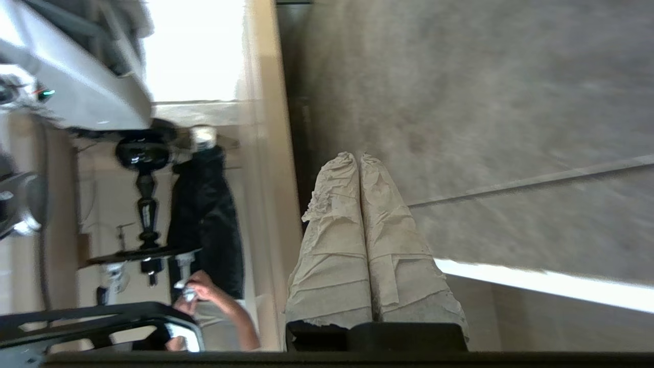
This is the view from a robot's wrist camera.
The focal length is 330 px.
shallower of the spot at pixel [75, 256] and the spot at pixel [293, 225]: the spot at pixel [293, 225]
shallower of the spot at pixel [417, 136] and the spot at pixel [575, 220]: the spot at pixel [575, 220]
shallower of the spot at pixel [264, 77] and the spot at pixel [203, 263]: the spot at pixel [264, 77]
